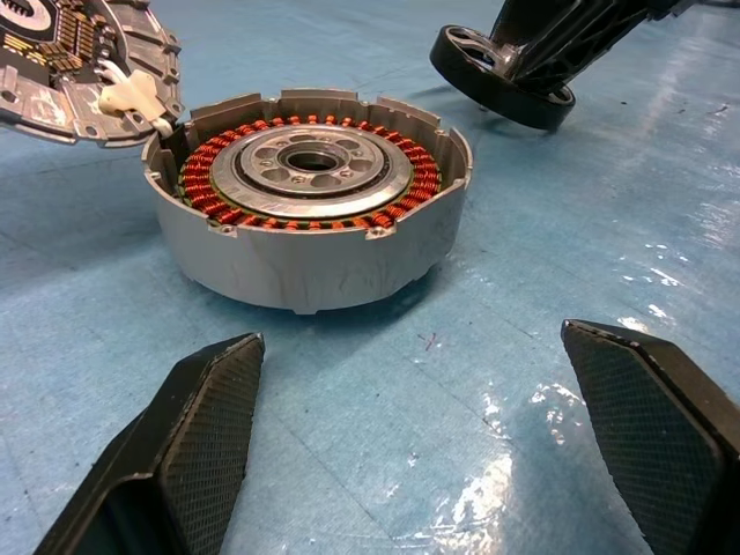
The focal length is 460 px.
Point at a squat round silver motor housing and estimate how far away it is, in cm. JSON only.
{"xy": [298, 271], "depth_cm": 10.8}
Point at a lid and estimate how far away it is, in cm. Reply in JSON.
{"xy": [65, 49], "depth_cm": 12.4}
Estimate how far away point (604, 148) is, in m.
0.236
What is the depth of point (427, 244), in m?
0.122
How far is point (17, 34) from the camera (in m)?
0.115
